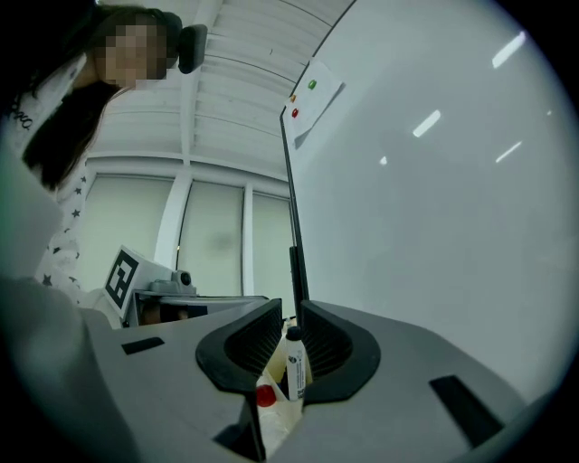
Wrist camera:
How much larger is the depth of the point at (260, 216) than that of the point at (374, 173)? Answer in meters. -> 1.92 metres
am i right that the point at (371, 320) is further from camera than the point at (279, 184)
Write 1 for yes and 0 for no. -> 0
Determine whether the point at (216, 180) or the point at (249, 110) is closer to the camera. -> the point at (249, 110)
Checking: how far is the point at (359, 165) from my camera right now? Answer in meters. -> 0.16 metres
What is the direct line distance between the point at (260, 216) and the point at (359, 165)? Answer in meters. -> 1.99 metres
